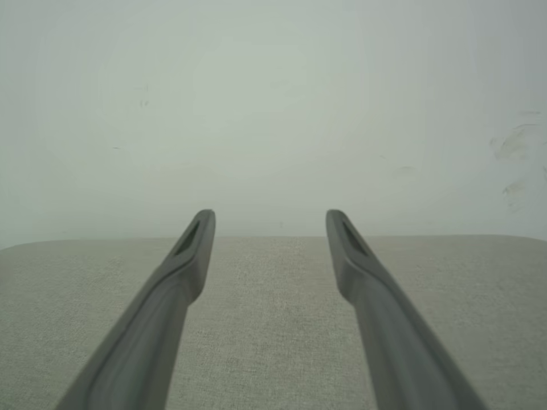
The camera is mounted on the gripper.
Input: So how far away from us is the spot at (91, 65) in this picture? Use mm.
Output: approx. 581 mm
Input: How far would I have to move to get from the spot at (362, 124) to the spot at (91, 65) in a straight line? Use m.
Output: approx. 0.588 m
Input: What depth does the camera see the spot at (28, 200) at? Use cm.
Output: approx. 75.8 cm
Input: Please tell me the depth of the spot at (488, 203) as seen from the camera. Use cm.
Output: approx. 56.4 cm
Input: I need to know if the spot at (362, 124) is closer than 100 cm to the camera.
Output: yes
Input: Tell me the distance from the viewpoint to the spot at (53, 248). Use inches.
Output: approx. 21.9 in
